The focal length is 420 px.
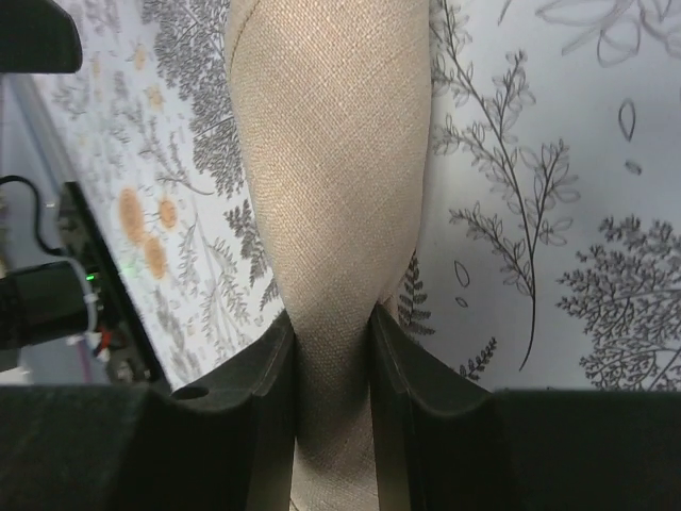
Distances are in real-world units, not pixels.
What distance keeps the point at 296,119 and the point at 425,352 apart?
0.219ft

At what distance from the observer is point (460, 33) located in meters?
0.120

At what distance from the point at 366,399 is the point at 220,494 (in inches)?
3.11

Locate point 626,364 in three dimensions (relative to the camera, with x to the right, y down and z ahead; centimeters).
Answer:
(7.4, 2.7, 10.7)

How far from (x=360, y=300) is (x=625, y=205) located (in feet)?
0.232

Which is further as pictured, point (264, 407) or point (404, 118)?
point (404, 118)

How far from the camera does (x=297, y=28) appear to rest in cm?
10.4

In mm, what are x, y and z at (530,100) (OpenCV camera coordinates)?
(51, -43, 111)

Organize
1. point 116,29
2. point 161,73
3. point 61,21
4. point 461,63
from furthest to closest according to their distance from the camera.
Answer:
point 116,29 > point 161,73 > point 461,63 > point 61,21

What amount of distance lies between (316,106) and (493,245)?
6.5 centimetres

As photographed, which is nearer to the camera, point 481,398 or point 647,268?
point 481,398

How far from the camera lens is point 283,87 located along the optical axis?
107 mm

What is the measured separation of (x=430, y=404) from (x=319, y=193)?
0.212 ft

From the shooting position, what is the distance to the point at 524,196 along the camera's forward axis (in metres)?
0.116

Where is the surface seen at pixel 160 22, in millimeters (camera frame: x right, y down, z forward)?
(-98, -129, 225)

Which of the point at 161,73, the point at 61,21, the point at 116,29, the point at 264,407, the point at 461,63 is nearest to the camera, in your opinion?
the point at 264,407

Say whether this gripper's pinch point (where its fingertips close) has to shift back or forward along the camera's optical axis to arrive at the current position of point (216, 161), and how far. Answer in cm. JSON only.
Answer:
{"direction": "forward", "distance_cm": 6.3}

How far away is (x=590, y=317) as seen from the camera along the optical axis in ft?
0.363

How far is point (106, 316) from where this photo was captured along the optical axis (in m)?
0.342

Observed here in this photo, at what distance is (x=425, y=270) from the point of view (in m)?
0.142

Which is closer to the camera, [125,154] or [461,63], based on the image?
[461,63]

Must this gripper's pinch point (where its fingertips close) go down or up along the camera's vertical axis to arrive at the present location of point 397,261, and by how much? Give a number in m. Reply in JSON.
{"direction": "up", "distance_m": 0.019}

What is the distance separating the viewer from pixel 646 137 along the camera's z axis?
0.096 meters

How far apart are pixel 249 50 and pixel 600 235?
10.3cm

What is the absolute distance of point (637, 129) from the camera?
0.317 ft

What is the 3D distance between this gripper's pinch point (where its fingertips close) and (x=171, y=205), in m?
0.153

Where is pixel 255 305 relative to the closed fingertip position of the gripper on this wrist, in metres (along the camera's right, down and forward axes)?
(-0.042, 0.004, 0.063)
